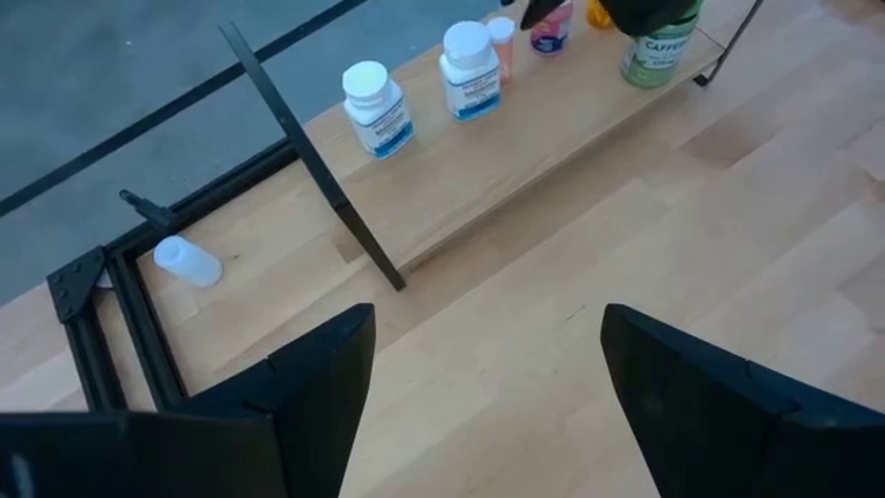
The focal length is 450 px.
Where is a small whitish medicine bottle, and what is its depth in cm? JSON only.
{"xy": [376, 109], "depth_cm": 38.3}
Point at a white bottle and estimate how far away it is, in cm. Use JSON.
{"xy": [468, 60], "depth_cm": 38.0}
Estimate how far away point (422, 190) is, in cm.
42.4
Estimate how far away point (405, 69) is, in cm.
47.8
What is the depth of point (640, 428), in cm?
8.8
